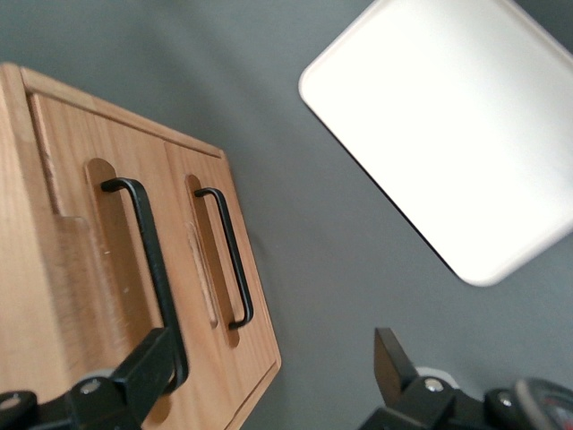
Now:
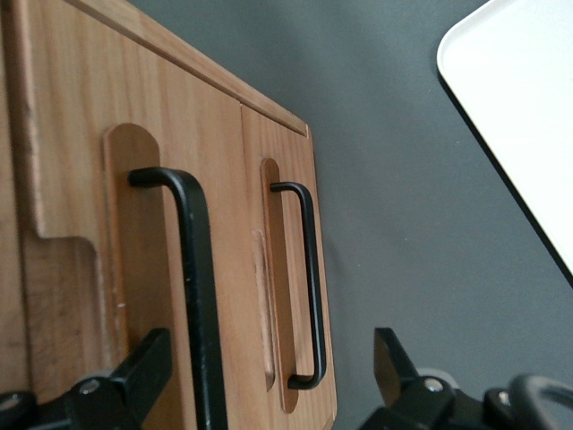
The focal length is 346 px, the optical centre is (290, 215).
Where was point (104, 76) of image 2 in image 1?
[79, 135]
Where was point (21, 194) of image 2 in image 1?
[50, 196]
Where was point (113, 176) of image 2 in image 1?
[92, 186]
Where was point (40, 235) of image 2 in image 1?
[62, 215]
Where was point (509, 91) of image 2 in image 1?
[350, 107]
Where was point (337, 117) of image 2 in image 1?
[242, 141]
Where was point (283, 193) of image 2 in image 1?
[205, 198]
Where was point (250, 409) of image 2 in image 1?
[200, 336]
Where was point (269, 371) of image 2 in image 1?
[213, 319]
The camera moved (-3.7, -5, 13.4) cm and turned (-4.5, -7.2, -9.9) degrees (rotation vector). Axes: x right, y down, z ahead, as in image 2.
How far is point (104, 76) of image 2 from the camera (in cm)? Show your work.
In image 1: (79, 135)
Lens distortion: small
Corrected for the turn = (79, 135) rotated by (4.5, 7.2, 9.9) degrees = (148, 81)
Parallax in x = 148 - 104 = 44 px
Pixels from centre = 148 - 290 = -142 px
Depth = (focal length * move right - pixels from centre * move ahead) / parallax = (346 * (-3.7) - (-142) * 13.4) / 44 = (-1280.2 - (-1902.8)) / 44 = 622.6 / 44 = 14.2 cm
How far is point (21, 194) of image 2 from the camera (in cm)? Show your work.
In image 1: (50, 196)
Lens distortion: small
Corrected for the turn = (50, 196) rotated by (4.5, 7.2, 9.9) degrees = (116, 136)
Parallax in x = 116 - 21 = 95 px
Pixels from centre = 116 - 290 = -174 px
Depth = (focal length * move right - pixels from centre * move ahead) / parallax = (346 * (-3.7) - (-174) * 13.4) / 95 = (-1280.2 - (-2331.6)) / 95 = 1051.4 / 95 = 11.1 cm
